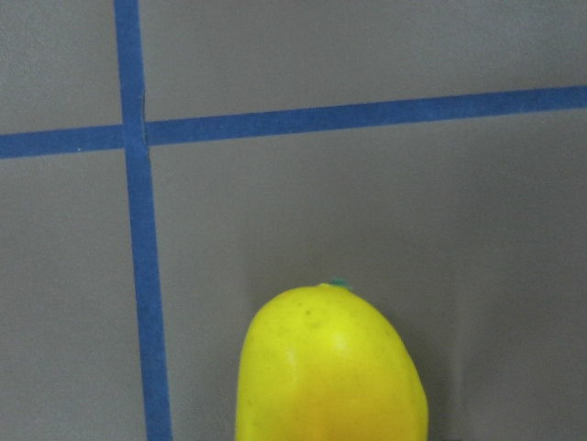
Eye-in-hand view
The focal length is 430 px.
1. Quick one: depth of the spot at (548, 297)? (in inches)
About 6.9 inches.
2. At what distance from the camera does the spot at (517, 24) appear? (in inches)
About 7.1 inches.
3. I'd like the distance from the camera to the spot at (333, 230). (in inches)
About 6.9 inches.
4. Estimate, in the real 3D scene, the distance from the spot at (537, 401) to the spot at (190, 183). (in inches)
About 6.6 inches.
5. Checking: how far is the spot at (537, 401) from my camera right now? (in inches)
About 6.8 inches.
6. Depth to the spot at (190, 183), please. (in inches)
About 6.8 inches.
7. Depth reading at the spot at (243, 99)? (in inches)
About 6.9 inches.
8. Can you tell how far the spot at (456, 96) is from the camera? (in inches)
About 7.0 inches.
